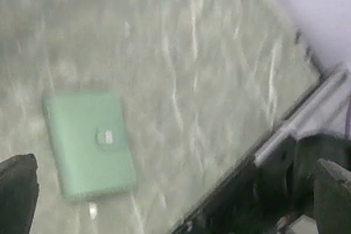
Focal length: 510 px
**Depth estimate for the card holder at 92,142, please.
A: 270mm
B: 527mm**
B

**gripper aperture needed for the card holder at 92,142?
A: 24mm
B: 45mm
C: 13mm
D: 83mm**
D

